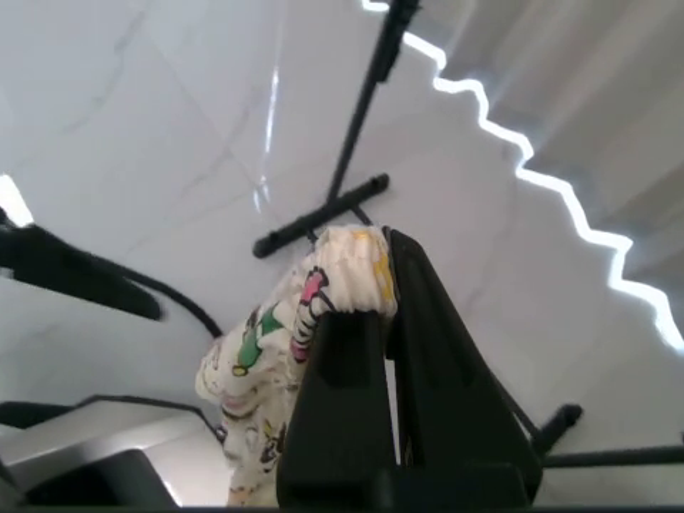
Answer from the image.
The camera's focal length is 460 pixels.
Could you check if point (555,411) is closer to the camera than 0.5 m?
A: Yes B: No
B
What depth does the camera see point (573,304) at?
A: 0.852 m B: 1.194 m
B
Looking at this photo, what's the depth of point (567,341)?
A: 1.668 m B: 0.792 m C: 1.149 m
C
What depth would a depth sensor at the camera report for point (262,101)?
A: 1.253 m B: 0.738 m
A
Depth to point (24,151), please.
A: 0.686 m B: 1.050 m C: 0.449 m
B
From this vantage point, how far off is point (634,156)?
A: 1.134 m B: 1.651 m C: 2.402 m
A
